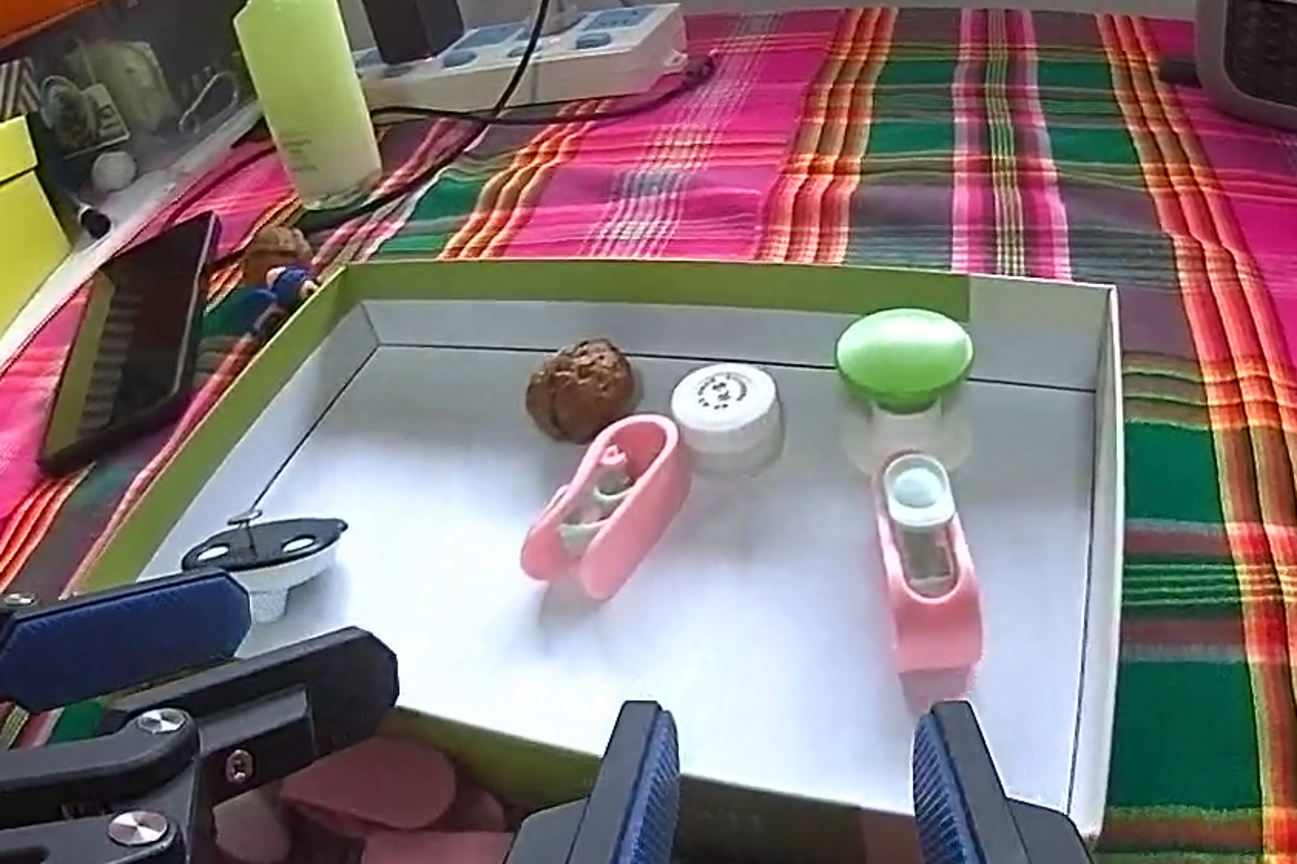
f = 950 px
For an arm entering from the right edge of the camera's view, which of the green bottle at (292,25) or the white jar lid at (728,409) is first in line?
the white jar lid
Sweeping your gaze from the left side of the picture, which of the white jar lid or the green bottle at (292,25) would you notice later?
the white jar lid
